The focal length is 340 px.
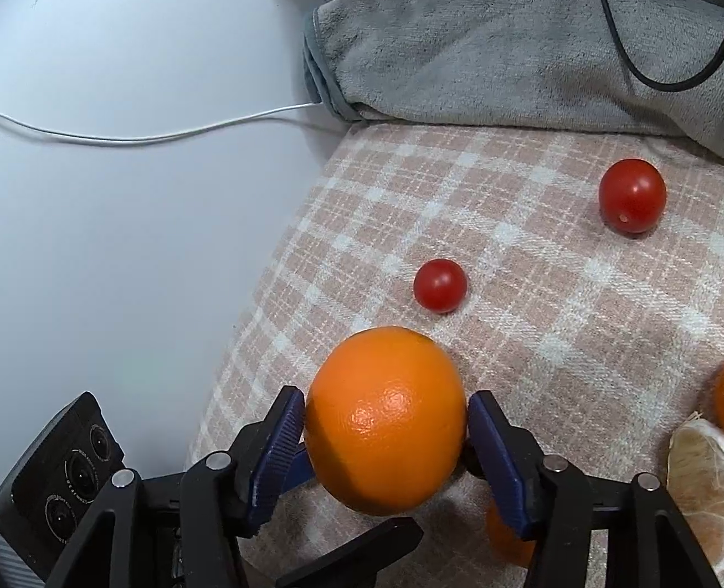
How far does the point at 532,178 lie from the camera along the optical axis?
0.498 ft

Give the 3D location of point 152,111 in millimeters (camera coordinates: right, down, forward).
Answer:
(-153, -133, 187)

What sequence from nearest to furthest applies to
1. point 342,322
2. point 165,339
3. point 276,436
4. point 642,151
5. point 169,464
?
point 276,436 → point 642,151 → point 342,322 → point 165,339 → point 169,464

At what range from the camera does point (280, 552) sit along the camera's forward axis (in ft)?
0.558

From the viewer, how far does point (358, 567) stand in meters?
0.085

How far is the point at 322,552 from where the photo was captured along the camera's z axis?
0.501 feet

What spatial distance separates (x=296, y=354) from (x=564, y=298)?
0.524 feet

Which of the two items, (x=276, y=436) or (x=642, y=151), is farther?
(x=642, y=151)

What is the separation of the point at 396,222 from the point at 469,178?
0.165 feet

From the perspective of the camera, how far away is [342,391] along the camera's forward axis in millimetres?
112

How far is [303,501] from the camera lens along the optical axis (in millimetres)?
173

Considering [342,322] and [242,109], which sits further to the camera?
[242,109]

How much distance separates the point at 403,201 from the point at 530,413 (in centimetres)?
14.0

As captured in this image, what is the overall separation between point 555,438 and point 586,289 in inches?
2.48

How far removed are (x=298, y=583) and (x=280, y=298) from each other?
19.5 centimetres

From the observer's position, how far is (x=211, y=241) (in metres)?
0.260

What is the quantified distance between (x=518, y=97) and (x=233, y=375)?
0.909 ft

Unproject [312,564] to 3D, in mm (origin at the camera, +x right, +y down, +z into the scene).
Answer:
(-18, 88, 85)

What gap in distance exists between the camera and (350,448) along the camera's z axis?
0.103 meters

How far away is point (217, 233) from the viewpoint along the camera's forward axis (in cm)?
26.0

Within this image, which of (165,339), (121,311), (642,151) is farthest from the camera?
(165,339)

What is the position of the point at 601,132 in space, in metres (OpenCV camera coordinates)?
(0.124, -0.087, 0.131)

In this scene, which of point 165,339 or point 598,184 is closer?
point 598,184
